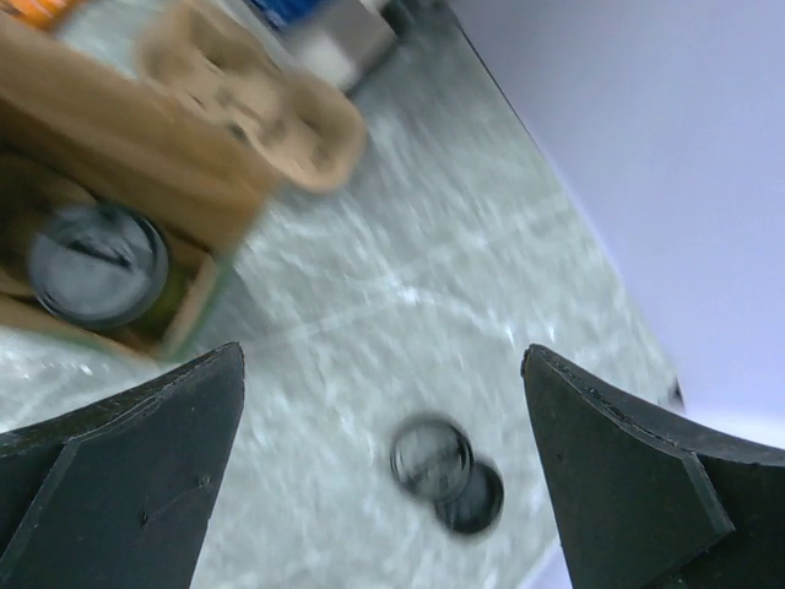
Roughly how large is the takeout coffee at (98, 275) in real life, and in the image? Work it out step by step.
True size ≈ 8.6 cm
Edge pixels: (98, 204), (98, 330)
Size in the image = 330 − 204 = 126 px
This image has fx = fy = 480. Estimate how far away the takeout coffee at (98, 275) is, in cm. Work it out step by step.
Distance = focal length × true size ÷ size in the image = 480 × 8.6 ÷ 126 = 32.8 cm
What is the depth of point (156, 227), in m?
0.34
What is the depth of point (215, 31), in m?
0.45
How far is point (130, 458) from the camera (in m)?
0.09
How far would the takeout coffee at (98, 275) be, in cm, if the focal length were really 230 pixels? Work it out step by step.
Distance = focal length × true size ÷ size in the image = 230 × 8.6 ÷ 126 = 15.7 cm
